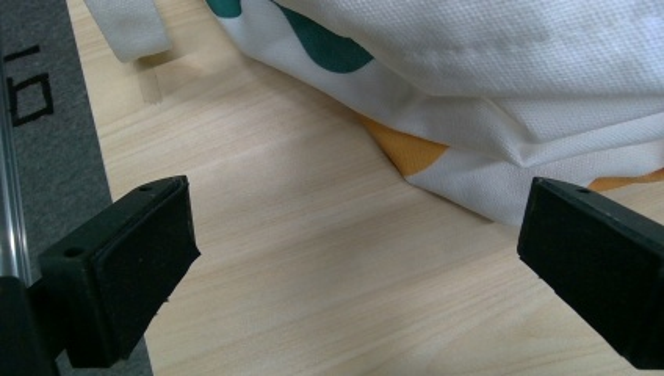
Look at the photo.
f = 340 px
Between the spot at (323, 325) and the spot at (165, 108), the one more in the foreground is the spot at (323, 325).
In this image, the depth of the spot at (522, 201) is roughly 140 mm.
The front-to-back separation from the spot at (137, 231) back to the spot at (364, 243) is 87 mm.
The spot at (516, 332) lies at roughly 147 mm from the camera.
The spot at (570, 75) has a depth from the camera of 80 mm.
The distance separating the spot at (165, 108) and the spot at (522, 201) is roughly 174 mm.
